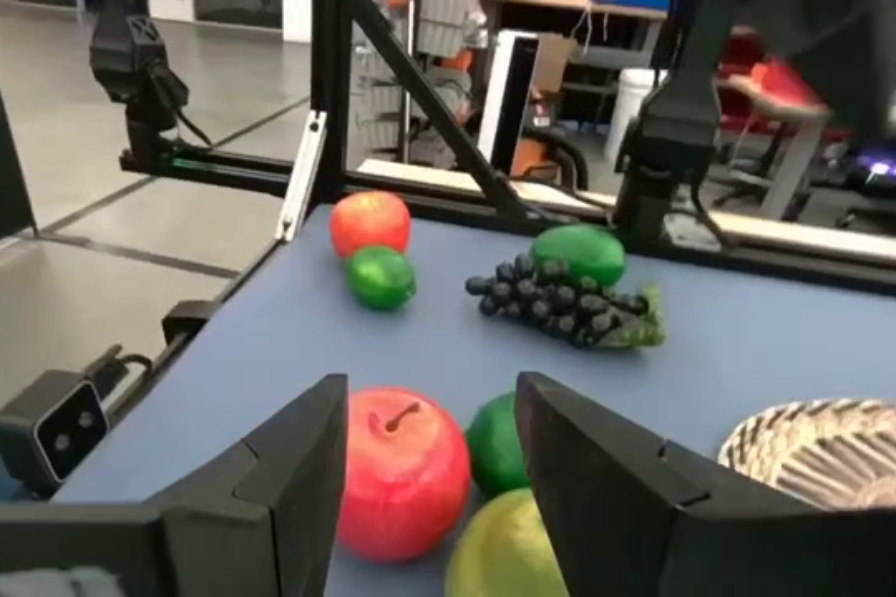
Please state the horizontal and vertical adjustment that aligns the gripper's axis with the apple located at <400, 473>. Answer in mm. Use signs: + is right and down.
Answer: (-1, 96)
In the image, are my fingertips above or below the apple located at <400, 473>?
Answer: above
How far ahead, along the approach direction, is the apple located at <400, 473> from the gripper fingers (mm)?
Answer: 95
